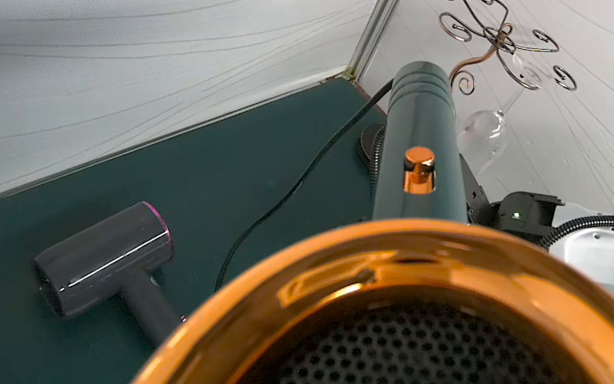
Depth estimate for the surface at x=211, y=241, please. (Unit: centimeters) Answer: 64.8 centimeters
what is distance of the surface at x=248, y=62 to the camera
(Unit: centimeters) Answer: 73.0 centimeters
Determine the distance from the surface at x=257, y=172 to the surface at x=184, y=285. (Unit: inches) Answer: 7.7 inches
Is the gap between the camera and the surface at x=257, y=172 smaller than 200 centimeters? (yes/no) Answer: yes
